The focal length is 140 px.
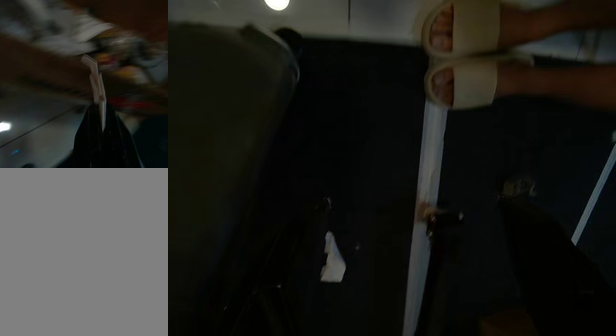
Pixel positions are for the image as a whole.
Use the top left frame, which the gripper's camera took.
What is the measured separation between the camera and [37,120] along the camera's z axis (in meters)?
0.82

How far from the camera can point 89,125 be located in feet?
0.27

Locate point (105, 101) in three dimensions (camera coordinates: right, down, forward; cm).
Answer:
(1.4, 1.1, 9.0)

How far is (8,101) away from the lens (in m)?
0.86

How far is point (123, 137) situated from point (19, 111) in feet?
2.90

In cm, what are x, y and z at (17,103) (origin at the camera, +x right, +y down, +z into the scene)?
(-40.1, 11.8, 86.1)

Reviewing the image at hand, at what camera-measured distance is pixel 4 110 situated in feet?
2.77

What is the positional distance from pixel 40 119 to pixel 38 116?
2.1 centimetres

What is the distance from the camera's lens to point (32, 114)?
837 millimetres

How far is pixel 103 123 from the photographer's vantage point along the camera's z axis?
0.08 meters

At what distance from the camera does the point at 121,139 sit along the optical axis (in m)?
0.07

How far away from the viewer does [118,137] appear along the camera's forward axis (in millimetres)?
73

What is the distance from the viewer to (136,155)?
66 mm

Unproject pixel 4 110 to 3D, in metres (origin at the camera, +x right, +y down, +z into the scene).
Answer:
(-0.474, 0.159, 0.842)
